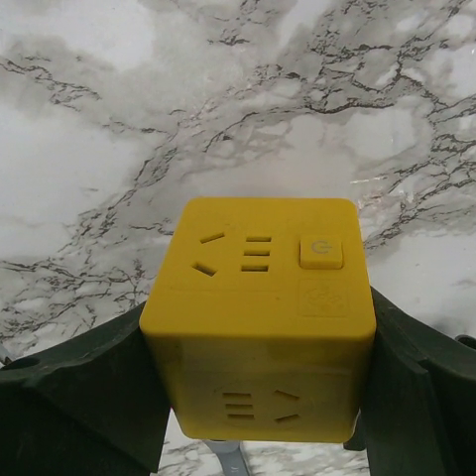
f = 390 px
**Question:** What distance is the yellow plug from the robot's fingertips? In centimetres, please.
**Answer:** 5.3

